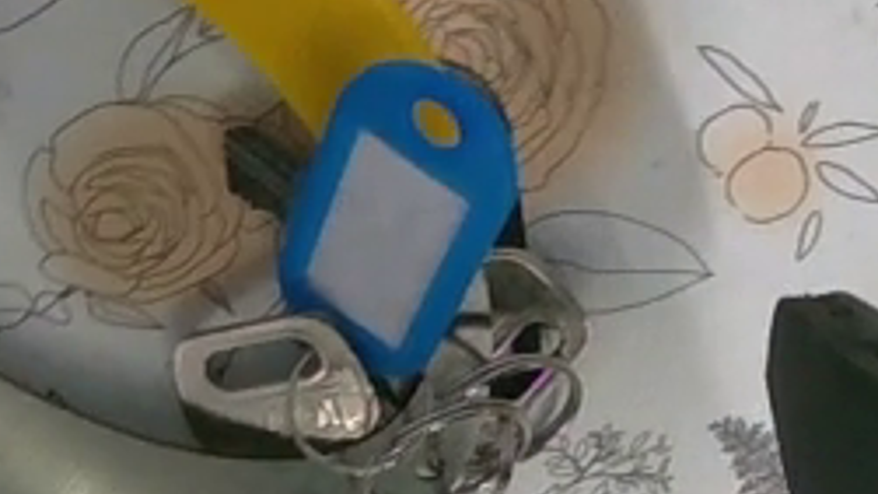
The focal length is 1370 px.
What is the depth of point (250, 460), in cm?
17.5
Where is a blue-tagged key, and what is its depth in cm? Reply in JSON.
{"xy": [404, 201], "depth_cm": 14.9}
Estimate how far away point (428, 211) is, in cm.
14.7
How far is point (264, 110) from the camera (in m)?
0.163
